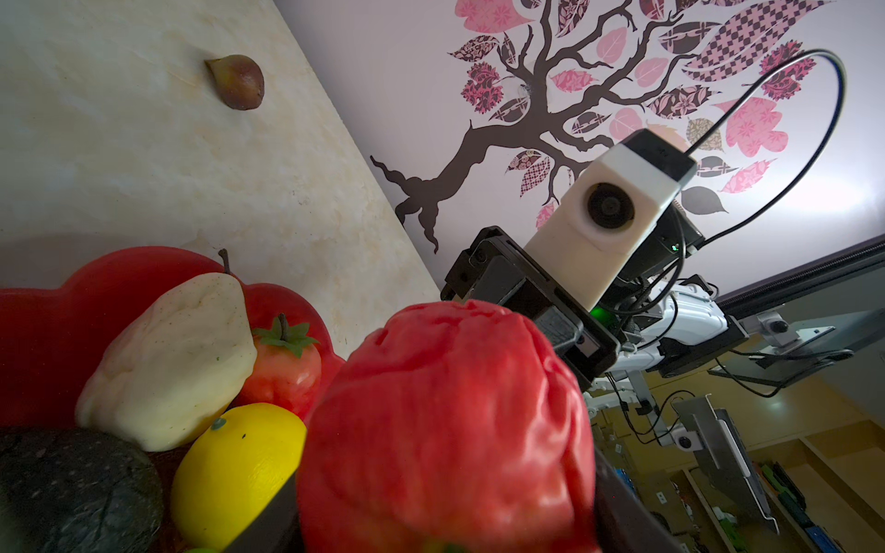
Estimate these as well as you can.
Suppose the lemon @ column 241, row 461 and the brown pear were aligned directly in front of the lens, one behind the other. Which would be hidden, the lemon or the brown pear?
the brown pear

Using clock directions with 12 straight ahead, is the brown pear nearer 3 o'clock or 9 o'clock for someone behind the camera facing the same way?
9 o'clock

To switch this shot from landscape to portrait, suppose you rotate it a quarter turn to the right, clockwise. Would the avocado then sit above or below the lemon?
above

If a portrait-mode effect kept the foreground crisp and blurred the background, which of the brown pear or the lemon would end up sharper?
the lemon

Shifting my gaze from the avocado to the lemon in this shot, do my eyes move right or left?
right

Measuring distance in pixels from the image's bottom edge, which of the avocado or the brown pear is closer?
the avocado

